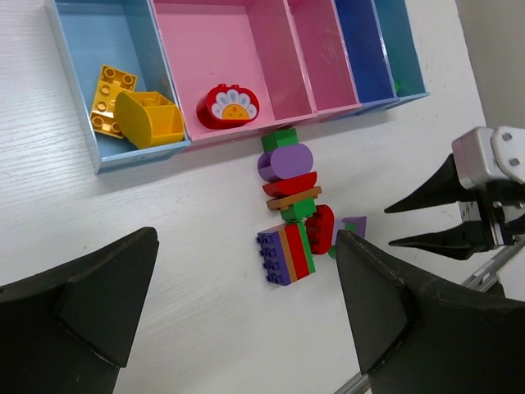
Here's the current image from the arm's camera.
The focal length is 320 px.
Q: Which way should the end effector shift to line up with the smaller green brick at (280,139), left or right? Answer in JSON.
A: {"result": "right"}
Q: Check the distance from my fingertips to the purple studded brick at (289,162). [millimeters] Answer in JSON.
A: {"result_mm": 245}
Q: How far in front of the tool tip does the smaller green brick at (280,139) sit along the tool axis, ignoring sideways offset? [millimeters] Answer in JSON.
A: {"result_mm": 214}
